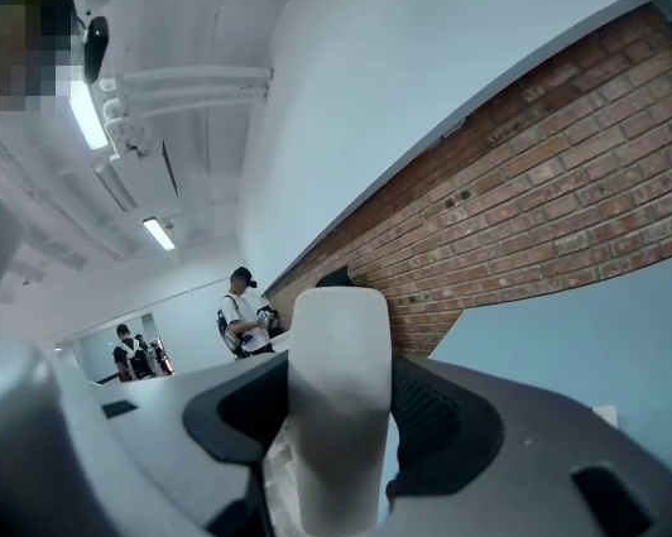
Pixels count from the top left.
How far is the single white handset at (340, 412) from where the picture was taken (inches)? Approximately 3.1 in.
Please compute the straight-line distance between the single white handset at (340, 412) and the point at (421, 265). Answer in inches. Approximately 35.1 in.
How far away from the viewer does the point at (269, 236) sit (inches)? Approximately 86.5 in.
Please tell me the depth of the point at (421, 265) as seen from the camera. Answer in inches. Approximately 34.1 in.
